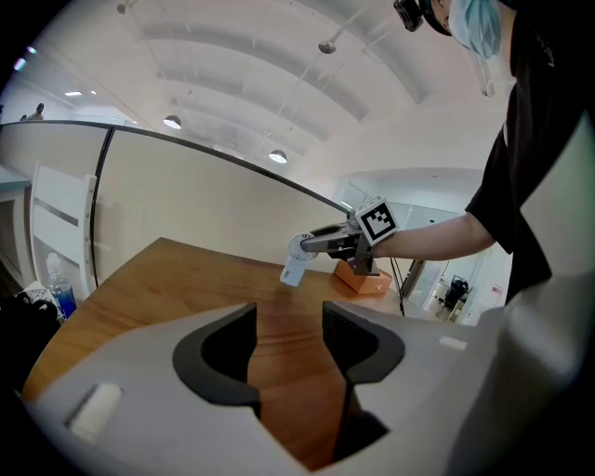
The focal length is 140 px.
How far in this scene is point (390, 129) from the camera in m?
1.93

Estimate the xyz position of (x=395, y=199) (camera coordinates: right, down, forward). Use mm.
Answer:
(2976, -1117, 3647)

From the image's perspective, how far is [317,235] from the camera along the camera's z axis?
339mm

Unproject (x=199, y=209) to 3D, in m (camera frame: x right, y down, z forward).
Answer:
(-0.260, -0.072, 0.329)

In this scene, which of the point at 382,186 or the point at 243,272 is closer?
the point at 243,272

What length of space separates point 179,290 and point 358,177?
10.945 ft

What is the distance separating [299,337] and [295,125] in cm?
481.4

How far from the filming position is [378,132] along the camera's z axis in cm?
215.8

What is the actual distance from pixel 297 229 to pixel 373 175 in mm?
2673

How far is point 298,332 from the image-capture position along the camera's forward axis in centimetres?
20.7

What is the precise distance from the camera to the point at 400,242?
0.24 m

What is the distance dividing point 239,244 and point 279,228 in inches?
5.15

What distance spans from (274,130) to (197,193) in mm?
4906

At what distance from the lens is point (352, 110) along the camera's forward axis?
251.2cm

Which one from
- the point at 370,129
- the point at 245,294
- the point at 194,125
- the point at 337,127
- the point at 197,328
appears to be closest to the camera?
the point at 197,328

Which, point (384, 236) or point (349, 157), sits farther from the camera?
point (349, 157)

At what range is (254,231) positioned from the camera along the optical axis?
1.337ft

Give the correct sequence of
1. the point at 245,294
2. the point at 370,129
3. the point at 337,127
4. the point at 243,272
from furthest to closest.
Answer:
the point at 337,127 → the point at 370,129 → the point at 243,272 → the point at 245,294

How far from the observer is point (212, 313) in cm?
6.9

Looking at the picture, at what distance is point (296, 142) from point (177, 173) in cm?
506.1

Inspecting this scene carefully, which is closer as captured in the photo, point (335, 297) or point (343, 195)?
point (335, 297)

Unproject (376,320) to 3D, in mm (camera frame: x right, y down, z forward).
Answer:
(44, 46, 63)

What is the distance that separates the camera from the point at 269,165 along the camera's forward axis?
5.42 meters
